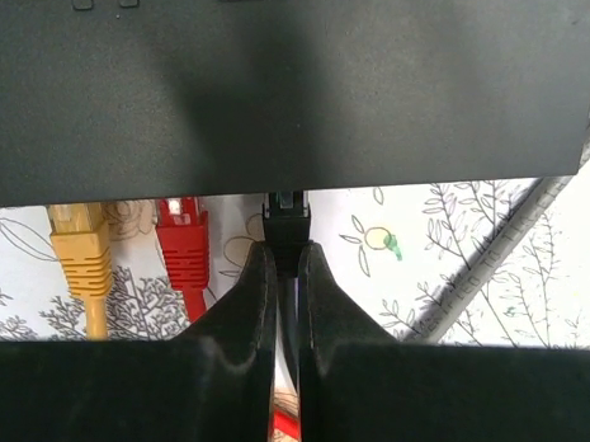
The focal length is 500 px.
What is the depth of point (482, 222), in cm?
15.5
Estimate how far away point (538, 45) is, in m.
0.109
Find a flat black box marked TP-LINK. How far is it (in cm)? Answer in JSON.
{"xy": [256, 32], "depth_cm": 10.5}
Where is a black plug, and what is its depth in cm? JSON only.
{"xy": [287, 216], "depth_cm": 13.2}
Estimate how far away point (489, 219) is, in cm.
15.4
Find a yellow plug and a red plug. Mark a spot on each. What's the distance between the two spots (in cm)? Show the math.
Yellow plug: pixel (79, 248), depth ≈ 13.5 cm
Red plug: pixel (183, 241), depth ≈ 13.8 cm
Gap across the image ≈ 2.8 cm
Depth gap = 13.8 − 13.5 = 0.3 cm
Straight-line distance = √(gap across the image² + depth gap²) = √(2.8² + 0.3²) = 2.8 cm
